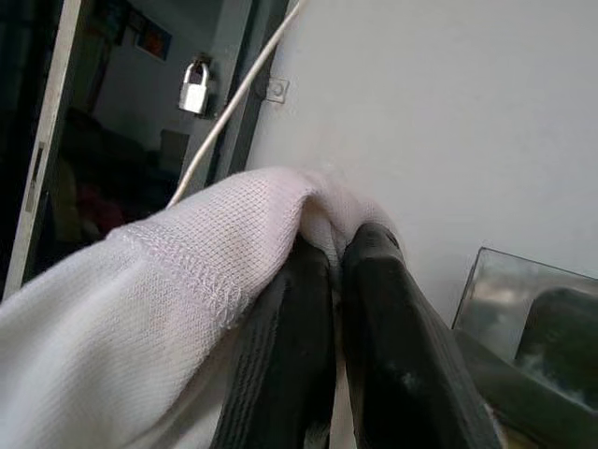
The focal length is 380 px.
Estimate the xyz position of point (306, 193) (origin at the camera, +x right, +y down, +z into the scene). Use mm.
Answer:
(2, -5, 75)

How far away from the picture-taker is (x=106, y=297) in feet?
0.21

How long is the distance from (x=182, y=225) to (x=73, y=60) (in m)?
1.03

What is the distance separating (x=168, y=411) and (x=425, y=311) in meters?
0.05

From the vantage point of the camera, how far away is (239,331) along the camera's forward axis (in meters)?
0.07

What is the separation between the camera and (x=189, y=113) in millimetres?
667

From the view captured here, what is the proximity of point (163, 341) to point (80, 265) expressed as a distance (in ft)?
0.07

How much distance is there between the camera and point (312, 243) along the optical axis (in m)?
0.08

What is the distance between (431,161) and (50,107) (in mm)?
856

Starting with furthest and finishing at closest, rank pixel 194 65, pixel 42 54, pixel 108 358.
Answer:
pixel 42 54
pixel 194 65
pixel 108 358

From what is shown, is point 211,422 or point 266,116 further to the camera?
point 266,116

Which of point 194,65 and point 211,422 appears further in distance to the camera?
point 194,65

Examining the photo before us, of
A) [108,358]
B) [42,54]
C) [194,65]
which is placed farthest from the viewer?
[42,54]

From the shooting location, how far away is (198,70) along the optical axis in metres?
0.67

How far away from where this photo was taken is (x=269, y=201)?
0.07 meters

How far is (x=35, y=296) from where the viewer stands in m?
0.07

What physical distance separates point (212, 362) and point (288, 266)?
0.02 metres

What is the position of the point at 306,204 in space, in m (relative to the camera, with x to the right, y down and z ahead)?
(0.002, -0.003, 0.077)

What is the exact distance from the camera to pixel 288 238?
72 mm

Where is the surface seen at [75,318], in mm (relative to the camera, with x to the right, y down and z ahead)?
(-38, 17, 64)

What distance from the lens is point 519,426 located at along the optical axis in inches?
14.65

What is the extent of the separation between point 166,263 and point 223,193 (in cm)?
1.8

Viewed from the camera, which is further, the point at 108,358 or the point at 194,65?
the point at 194,65
